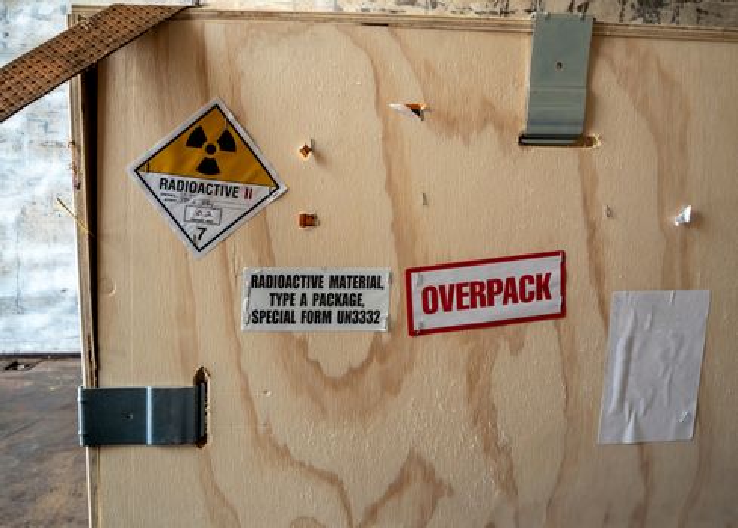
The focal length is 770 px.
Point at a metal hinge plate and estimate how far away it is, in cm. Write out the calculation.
Location: (557, 79)
Edges: (551, 144), (565, 14)
Size in pixels = √((565 - 551)² + (144 - 14)²) = 131 px
True size ≈ 11.6 cm
Distance = focal length × true size / size in pixels = 770 × 11.6 / 131 = 68.2 cm
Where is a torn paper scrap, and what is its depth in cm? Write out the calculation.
Location: (654, 365)
Edges: (637, 441), (669, 290)
Size in pixels = √((669 - 637)² + (441 - 290)²) = 154 px
True size ≈ 14.8 cm
Distance = focal length × true size / size in pixels = 770 × 14.8 / 154 = 74.0 cm
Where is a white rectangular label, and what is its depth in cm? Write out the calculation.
Location: (485, 293)
Edges: (408, 303), (563, 282)
Size in pixels = √((563 - 408)² + (303 - 282)²) = 156 px
True size ≈ 14.5 cm
Distance = focal length × true size / size in pixels = 770 × 14.5 / 156 = 71.6 cm
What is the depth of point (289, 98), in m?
0.67
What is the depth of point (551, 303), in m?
0.71
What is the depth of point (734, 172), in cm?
71.3
